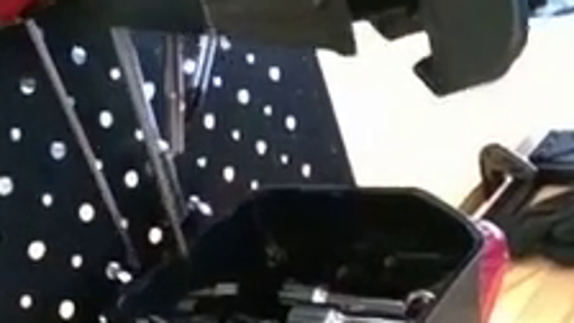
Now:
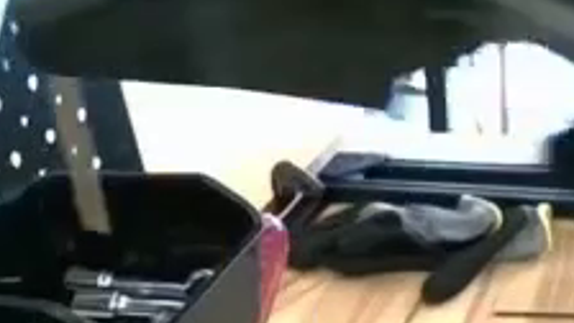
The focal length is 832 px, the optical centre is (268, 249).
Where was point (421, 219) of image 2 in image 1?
out of view
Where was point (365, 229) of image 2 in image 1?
out of view
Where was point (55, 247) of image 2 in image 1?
[269, 260]
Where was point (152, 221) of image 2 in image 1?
[366, 235]
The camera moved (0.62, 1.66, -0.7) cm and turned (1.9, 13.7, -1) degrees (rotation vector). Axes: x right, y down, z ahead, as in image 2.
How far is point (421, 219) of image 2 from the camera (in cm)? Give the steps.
In image 1: out of view, so can't triangulate
Depth by eye ≈ 74.9 cm
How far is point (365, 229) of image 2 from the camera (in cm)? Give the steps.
In image 1: out of view, so can't triangulate
Depth by eye ≈ 74.2 cm
